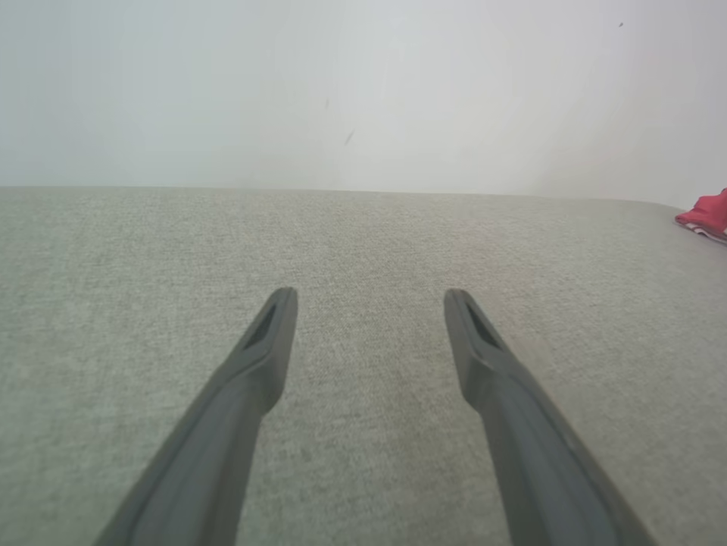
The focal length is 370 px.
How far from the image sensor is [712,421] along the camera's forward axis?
0.140 m

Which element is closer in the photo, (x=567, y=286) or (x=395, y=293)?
(x=395, y=293)

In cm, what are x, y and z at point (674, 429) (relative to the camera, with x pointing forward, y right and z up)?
(13.3, 11.8, -5.9)

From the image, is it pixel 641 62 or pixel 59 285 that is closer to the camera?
pixel 59 285

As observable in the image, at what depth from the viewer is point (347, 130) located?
46.8 cm

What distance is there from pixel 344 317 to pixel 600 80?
0.648m

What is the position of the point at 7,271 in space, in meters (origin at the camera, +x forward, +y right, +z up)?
(0.137, -0.140, 0.001)

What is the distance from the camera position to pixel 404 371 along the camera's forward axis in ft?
0.440

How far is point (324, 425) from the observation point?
0.109m

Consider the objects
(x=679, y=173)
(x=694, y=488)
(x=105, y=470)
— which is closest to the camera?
(x=105, y=470)

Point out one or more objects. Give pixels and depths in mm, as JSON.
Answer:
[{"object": "pale wall", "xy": [326, 92], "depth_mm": 435}]

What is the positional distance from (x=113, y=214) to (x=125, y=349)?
0.364 ft

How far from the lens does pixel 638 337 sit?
18.3 cm

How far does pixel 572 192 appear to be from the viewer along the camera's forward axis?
672 millimetres

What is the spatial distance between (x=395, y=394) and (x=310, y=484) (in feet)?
0.137

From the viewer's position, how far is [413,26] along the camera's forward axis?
17.02 inches

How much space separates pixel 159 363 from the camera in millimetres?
116

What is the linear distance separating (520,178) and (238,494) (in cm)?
65.1
